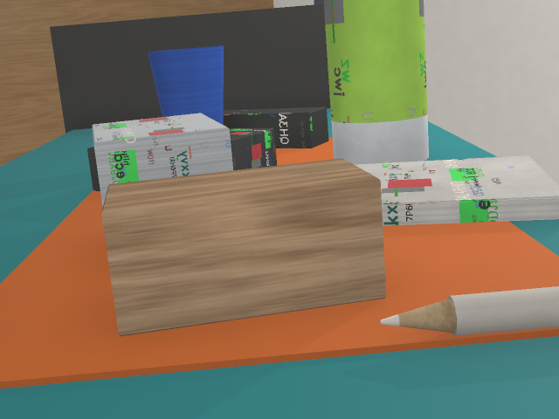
Prompt: Which of the block at (243, 243) or the cup at (189, 81) is the shorter distance from the camera?
Response: The block.

Prompt: how far is it the block at (243, 243) to the cup at (189, 81)
Response: 45.6 cm.

Prompt: depth of the point at (245, 170)
Response: 36.8 cm.

Prompt: depth of the point at (306, 279)
Response: 32.6 cm.

Prompt: How much farther from the camera is the point at (329, 4) than the point at (119, 215)?
Response: 33.1 cm.

Prompt: What's the 3D distance the point at (287, 298) to the point at (245, 170)?
Response: 7.5 cm.

Prompt: how far away is the point at (306, 279) from the point at (119, 215)
Response: 8.6 cm.

Prompt: Does the point at (355, 92) sit beyond the 33 cm mark from the camera? (yes/no)
Response: Yes.

